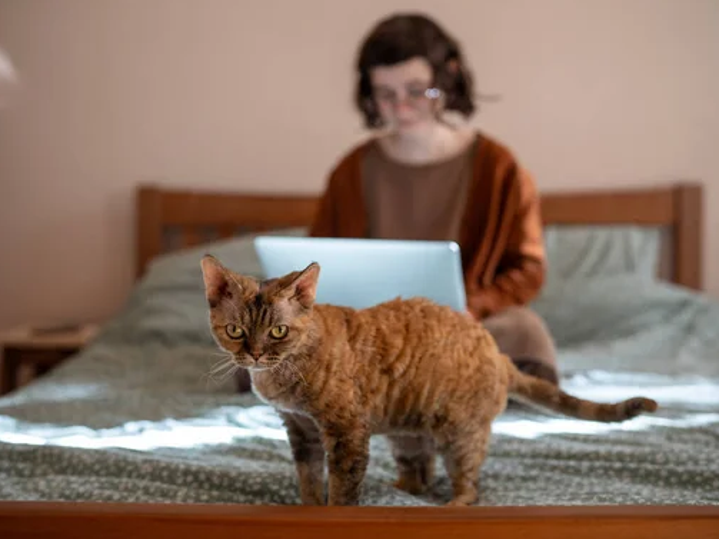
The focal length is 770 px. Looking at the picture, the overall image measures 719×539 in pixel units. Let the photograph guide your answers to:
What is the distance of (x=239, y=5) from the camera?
9.71 ft

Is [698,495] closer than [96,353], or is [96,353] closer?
[698,495]

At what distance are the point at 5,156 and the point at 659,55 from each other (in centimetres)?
254

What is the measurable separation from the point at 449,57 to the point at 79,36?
1.71m

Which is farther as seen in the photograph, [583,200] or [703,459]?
[583,200]

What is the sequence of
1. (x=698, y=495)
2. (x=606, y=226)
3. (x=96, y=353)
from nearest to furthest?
1. (x=698, y=495)
2. (x=96, y=353)
3. (x=606, y=226)

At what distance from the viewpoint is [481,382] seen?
3.60 feet

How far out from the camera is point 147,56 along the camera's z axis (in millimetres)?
2961

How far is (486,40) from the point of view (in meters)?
2.99

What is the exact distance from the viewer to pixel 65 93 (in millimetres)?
2945

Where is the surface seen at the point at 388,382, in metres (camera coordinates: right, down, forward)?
(0.04, 0.15, 1.04)

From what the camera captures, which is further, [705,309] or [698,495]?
[705,309]

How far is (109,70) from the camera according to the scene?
295cm

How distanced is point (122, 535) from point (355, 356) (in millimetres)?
370

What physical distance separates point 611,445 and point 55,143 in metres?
2.38

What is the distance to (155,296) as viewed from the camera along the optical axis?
2514mm

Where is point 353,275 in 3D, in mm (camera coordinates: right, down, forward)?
(-9, 9, 1189)

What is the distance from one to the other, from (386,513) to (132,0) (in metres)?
2.66

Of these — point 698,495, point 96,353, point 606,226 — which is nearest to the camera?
point 698,495

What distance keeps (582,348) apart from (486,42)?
4.28 ft

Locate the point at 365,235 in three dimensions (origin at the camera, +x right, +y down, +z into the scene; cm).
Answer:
(1, -9, 192)

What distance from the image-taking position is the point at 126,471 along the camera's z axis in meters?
1.22

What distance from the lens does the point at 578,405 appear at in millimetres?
1095
